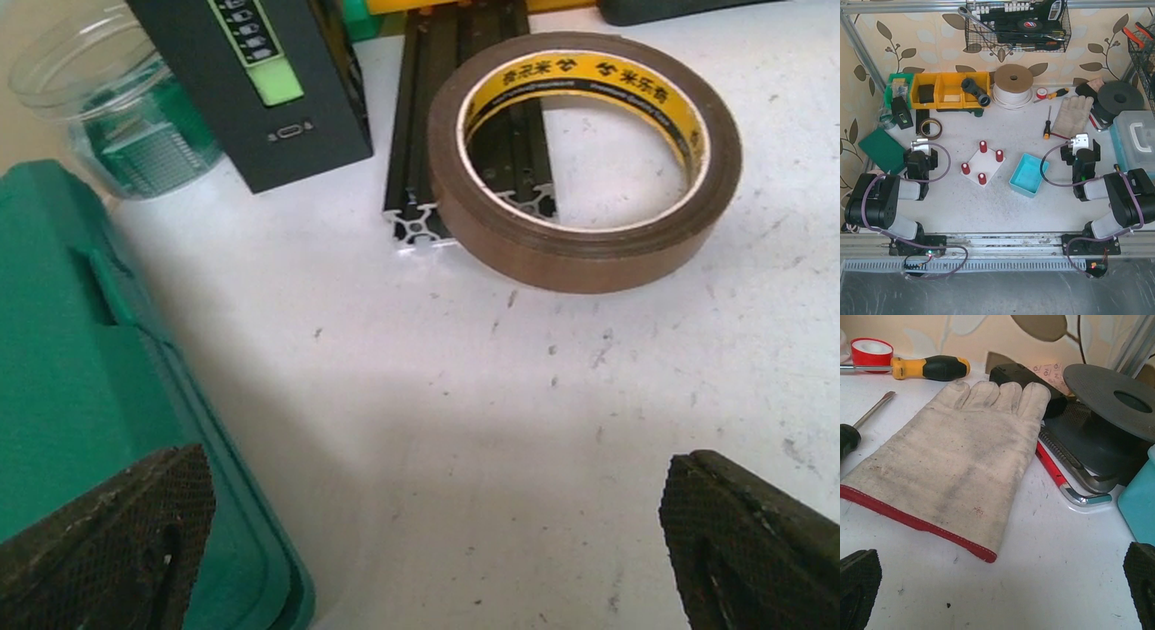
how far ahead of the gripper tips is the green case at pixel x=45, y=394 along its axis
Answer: 5.3 cm
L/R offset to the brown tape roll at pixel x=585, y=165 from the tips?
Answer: Right: 5.3 cm
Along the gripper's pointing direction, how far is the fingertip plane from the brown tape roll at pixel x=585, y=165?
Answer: 14.4 cm
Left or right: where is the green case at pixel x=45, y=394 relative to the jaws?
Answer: Left
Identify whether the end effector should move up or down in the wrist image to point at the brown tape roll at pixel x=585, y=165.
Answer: Up
